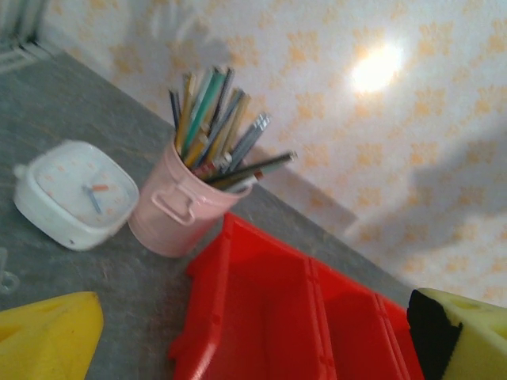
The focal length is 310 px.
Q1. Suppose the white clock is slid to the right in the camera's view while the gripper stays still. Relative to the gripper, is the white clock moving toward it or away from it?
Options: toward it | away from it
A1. toward it

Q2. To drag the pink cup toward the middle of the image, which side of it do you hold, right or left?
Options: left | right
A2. right

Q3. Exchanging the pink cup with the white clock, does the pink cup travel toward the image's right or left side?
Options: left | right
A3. left

